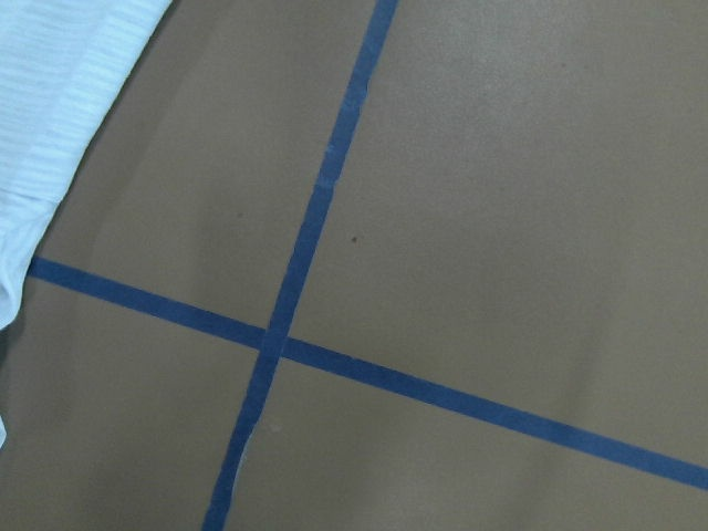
Question: What's the distance to point [573, 276] from the camera position?
Answer: Around 24.1cm

Question: Find the distance between point [471, 386] and point [189, 188].
Answer: Around 16.1cm

Question: Depth to point [597, 165], please.
Answer: Around 24.5cm

Question: Distance of point [136, 107] from the lens?
Answer: Around 24.1cm

